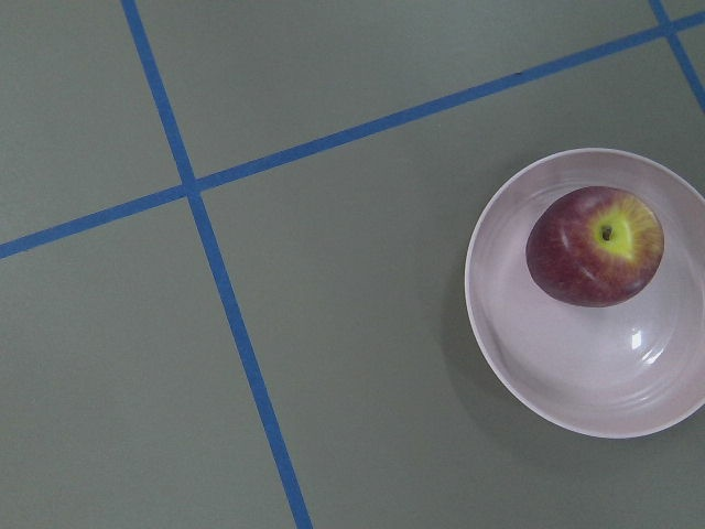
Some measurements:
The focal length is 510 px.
Depth-wise, of the point at (605, 209) and the point at (543, 66), the nearer is the point at (605, 209).
The point at (52, 429) sits 0.343 m from the camera.
The estimated depth of the point at (420, 304) from the camera is 0.369 m.
A straight line from the point at (420, 304) to the point at (322, 289) would be 0.072 m long.
The point at (676, 435) appears at a camera distance of 0.364 m.
The direct distance between the point at (543, 66) and the point at (52, 429) works out to 0.446 m.
